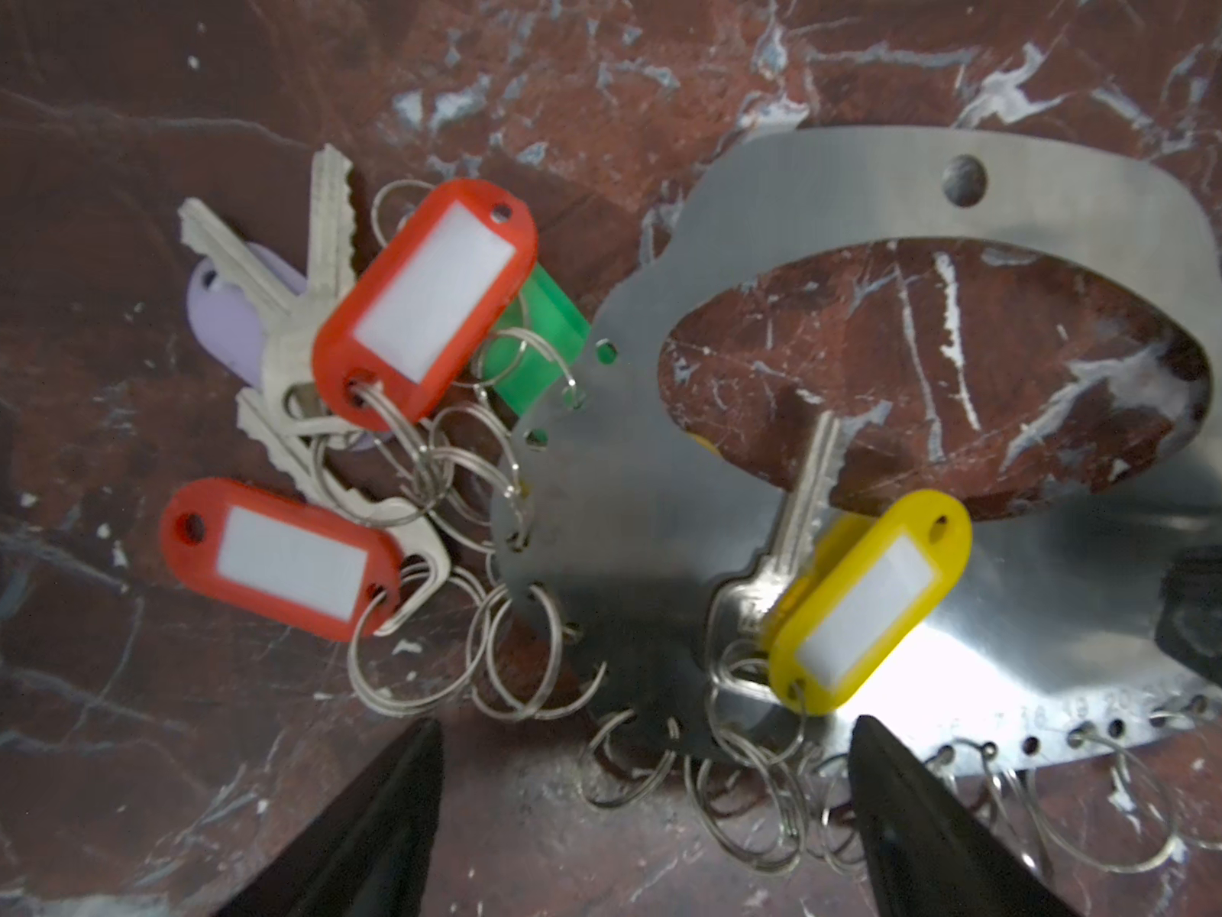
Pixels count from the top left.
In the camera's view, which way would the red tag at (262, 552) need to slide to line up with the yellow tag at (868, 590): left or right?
Right

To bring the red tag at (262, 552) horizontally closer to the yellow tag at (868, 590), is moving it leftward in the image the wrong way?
Yes

